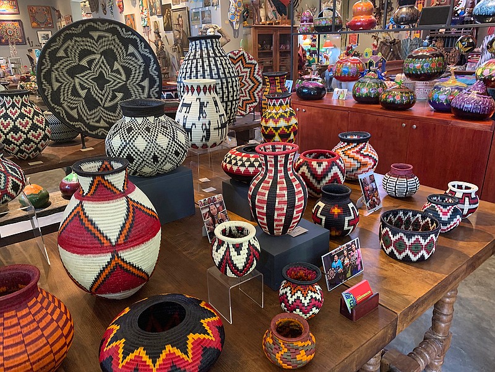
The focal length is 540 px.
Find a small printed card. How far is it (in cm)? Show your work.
Pixel: (342, 263)
Endpoints: (327, 286), (359, 239)
Size in pixels = sqrt((359 - 327)^2 + (286 - 239)^2) = 57 px
Real size: about 16.3 cm
Depth = focal length * real size / size in pixels = 540 * 16.3 / 57 = 154.4 cm
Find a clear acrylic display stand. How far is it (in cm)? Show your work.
Pixel: (233, 290)
Endpoints: (208, 292), (263, 288)
Size in pixels = sqrt((263 - 208)^2 + (292 - 288)^2) = 55 px
Real size: about 14.7 cm
Depth = focal length * real size / size in pixels = 540 * 14.7 / 55 = 144.3 cm
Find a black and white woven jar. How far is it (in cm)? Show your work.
Pixel: (211, 68)
Endpoints: (189, 37), (236, 111)
Size in pixels = sqrt((236 - 189)^2 + (111 - 37)^2) = 88 px
Real size: about 36.6 cm
Depth = focal length * real size / size in pixels = 540 * 36.6 / 88 = 224.6 cm
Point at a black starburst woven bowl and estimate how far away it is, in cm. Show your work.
Pixel: (96, 74)
Endpoints: (41, 96), (153, 51)
Size in pixels = sqrt((153 - 41)^2 + (96 - 51)^2) = 121 px
Real size: about 50.7 cm
Depth = focal length * real size / size in pixels = 540 * 50.7 / 121 = 226.3 cm
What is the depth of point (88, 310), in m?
1.474
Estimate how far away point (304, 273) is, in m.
1.489
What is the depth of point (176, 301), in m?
1.278
